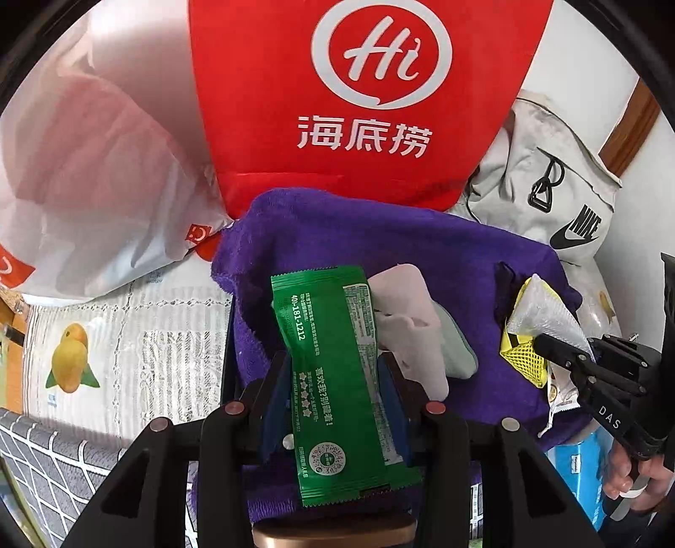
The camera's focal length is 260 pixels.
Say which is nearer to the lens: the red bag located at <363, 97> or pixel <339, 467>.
pixel <339, 467>
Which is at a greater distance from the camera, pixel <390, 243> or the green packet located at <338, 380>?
pixel <390, 243>
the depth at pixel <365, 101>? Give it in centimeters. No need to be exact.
13
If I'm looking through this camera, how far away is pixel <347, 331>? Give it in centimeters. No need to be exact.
13
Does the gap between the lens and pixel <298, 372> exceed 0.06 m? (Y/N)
Y
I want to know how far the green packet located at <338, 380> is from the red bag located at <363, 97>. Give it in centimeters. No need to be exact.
16
